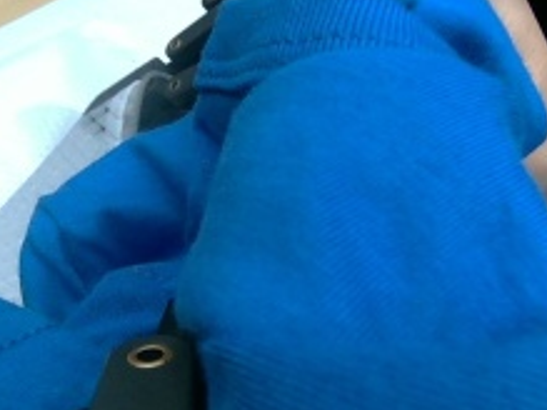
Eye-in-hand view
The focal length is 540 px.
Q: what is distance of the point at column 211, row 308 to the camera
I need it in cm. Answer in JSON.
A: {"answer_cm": 7.7}
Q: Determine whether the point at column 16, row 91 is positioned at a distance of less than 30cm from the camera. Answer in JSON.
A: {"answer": false}
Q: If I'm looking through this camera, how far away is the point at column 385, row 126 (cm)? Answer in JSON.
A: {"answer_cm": 8.3}
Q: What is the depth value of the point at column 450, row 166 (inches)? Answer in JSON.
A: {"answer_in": 3.2}
